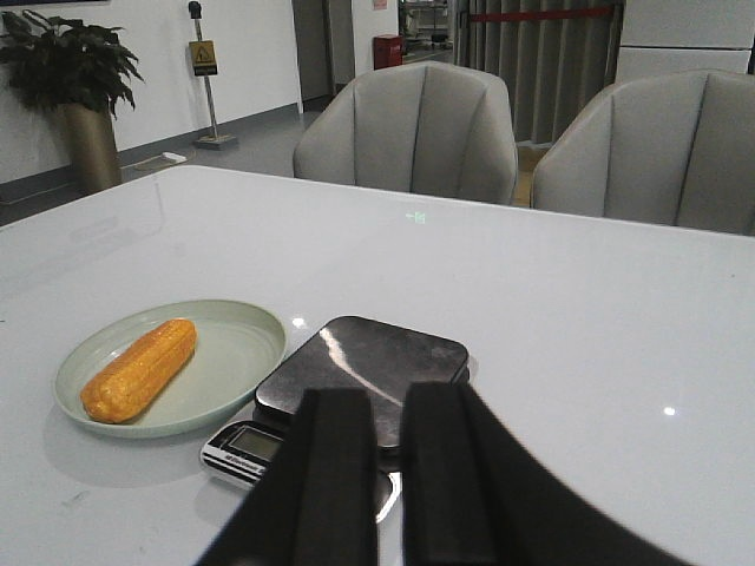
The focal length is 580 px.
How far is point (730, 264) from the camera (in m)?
0.698
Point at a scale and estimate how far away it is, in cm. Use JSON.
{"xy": [360, 353], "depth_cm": 48.8}
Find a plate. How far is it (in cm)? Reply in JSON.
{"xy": [240, 336], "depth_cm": 57.5}
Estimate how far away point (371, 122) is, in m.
1.280
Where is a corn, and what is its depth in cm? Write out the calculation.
Location: (132, 380)
Edge pixels: (90, 417), (194, 328)
Size in pixels = √((194 − 90)² + (417 − 328)²) = 137 px
Actual size ≈ 12.1 cm
Depth = focal length × actual size / size in pixels = 580 × 12.1 / 137 = 51.2 cm
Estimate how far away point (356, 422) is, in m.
0.097
